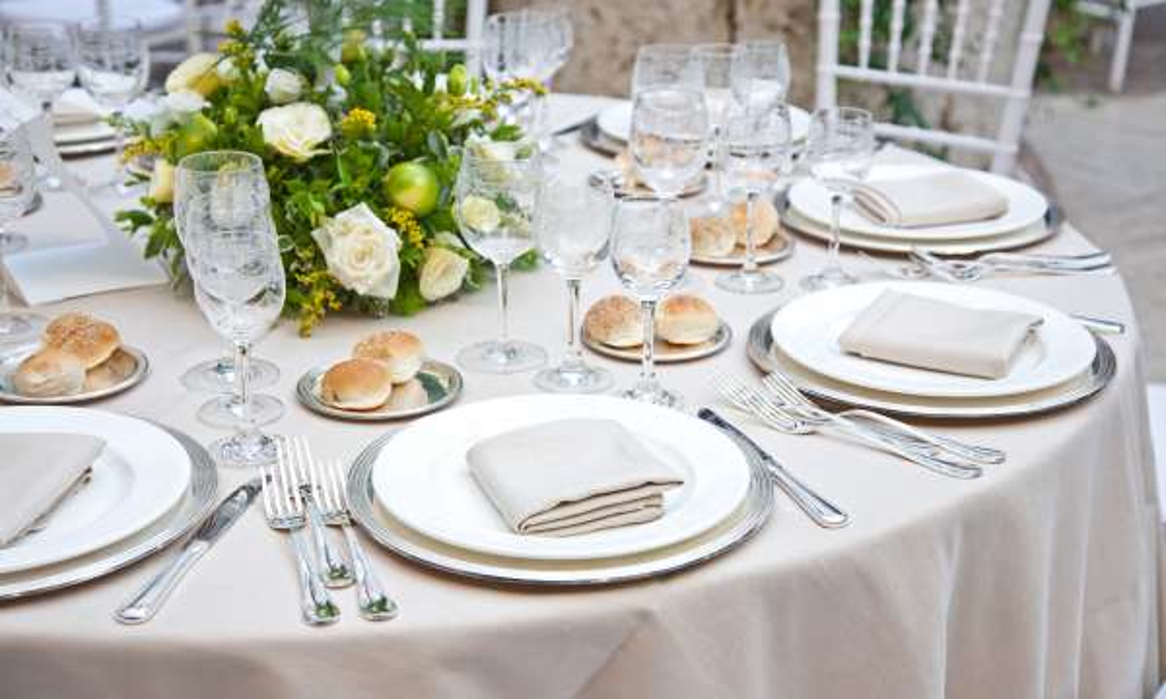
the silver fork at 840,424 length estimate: 0.22 m
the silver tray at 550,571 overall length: 0.27 m
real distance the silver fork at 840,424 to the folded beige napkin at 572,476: 0.27 m
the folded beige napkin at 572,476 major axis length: 0.15 m
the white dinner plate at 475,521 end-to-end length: 0.27 m
